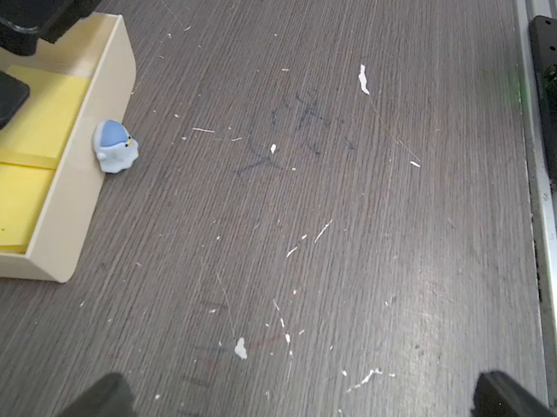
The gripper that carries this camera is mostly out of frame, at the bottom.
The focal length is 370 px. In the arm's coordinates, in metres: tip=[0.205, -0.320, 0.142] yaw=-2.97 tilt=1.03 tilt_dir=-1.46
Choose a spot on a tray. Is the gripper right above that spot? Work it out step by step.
Tray: at (80, 189)
Spot straight below the gripper: (271, 414)
Offset right in the picture ~ -0.121 m
Offset up in the picture ~ 0.108 m
Picture right, in the arm's axes = (cos(yaw), sin(yaw)) = (cos(-2.97), sin(-2.97)) = (-0.985, -0.171)
Picture up, in the arm's axes = (-sin(yaw), cos(yaw)) = (0.171, -0.985)
Move = offset right * picture right + offset up * picture up = -0.121 * (-0.985, -0.171) + 0.108 * (0.171, -0.985) = (0.138, -0.086) m
Goal = tip + move = (0.205, -0.320) + (0.138, -0.086) = (0.343, -0.406) m
Length of the move = sqrt(0.138**2 + (-0.086)**2) = 0.163 m
Lined up (within 0.02 m)? 0.163 >= 0.02, so no
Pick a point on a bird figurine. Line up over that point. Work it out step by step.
Bird figurine: at (116, 148)
Spot straight below the gripper: (271, 414)
Offset right in the picture ~ -0.107 m
Offset up in the picture ~ 0.137 m
Picture right, in the arm's axes = (cos(yaw), sin(yaw)) = (cos(-2.97), sin(-2.97)) = (-0.985, -0.171)
Picture up, in the arm's axes = (-sin(yaw), cos(yaw)) = (0.171, -0.985)
Move = offset right * picture right + offset up * picture up = -0.107 * (-0.985, -0.171) + 0.137 * (0.171, -0.985) = (0.129, -0.117) m
Goal = tip + move = (0.205, -0.320) + (0.129, -0.117) = (0.334, -0.437) m
Length of the move = sqrt(0.129**2 + (-0.117)**2) = 0.174 m
Already lined up (within 0.02 m)? 0.174 >= 0.02, so no
